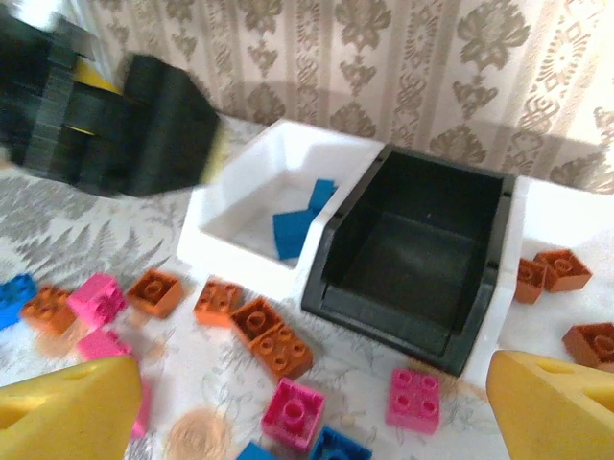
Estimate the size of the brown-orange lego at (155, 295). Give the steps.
Real size ≈ 3.6 cm
Endpoints: (141, 310), (174, 277)
Size in pixels = sqrt((174 - 141)^2 + (310 - 277)^2) = 47 px
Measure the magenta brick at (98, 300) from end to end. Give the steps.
Real size ≈ 3.8 cm
Endpoints: (79, 317), (117, 285)
Size in pixels = sqrt((117 - 79)^2 + (317 - 285)^2) = 50 px
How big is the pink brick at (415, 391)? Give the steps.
Real size ≈ 3.5 cm
Endpoints: (411, 428), (418, 372)
Size in pixels = sqrt((418 - 411)^2 + (428 - 372)^2) = 56 px
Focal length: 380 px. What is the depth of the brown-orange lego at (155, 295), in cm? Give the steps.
Depth = focal length * real size / size in pixels = 380 * 3.6 / 47 = 29.1 cm
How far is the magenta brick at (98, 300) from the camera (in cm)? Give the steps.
Depth = focal length * real size / size in pixels = 380 * 3.8 / 50 = 28.9 cm
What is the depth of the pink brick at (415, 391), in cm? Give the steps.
Depth = focal length * real size / size in pixels = 380 * 3.5 / 56 = 23.8 cm
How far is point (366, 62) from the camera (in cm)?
45.4
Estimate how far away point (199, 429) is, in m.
0.245
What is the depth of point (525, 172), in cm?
44.3
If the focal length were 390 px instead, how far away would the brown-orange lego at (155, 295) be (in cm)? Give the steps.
Depth = focal length * real size / size in pixels = 390 * 3.6 / 47 = 29.9 cm
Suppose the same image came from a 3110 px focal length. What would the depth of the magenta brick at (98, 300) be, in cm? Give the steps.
Depth = focal length * real size / size in pixels = 3110 * 3.8 / 50 = 236.4 cm
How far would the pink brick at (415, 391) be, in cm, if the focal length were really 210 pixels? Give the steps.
Depth = focal length * real size / size in pixels = 210 * 3.5 / 56 = 13.1 cm
